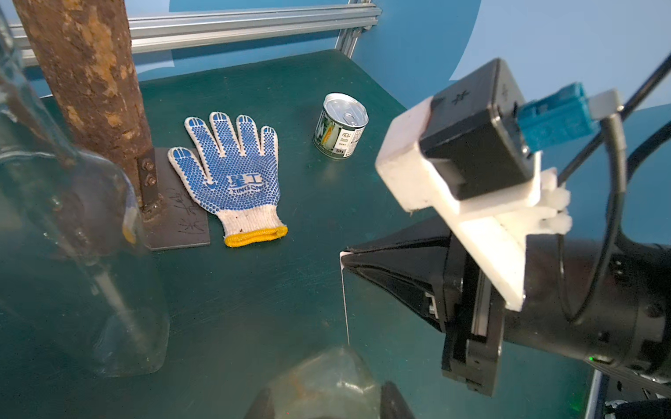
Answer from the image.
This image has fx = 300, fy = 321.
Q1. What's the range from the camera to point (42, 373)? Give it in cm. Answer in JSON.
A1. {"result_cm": 21.5}

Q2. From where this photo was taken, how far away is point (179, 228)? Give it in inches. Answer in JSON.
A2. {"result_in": 12.2}

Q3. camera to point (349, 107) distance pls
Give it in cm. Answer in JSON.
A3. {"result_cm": 45.8}

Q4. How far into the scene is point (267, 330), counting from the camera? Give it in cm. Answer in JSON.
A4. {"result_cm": 29.1}

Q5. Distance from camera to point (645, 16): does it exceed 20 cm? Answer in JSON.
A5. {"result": true}

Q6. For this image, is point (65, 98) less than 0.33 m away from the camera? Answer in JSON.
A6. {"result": true}

